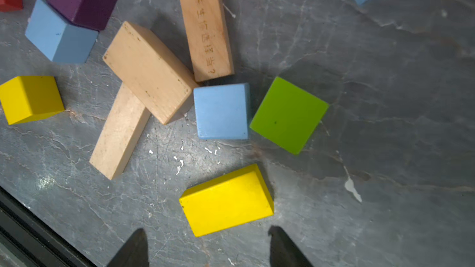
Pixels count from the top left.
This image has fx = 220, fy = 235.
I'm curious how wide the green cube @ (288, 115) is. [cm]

3.0 cm

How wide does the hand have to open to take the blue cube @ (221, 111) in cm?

3.1 cm

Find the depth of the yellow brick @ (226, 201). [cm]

14.7 cm

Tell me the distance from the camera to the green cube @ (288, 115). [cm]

11.4 cm

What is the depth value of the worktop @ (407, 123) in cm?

12.3 cm

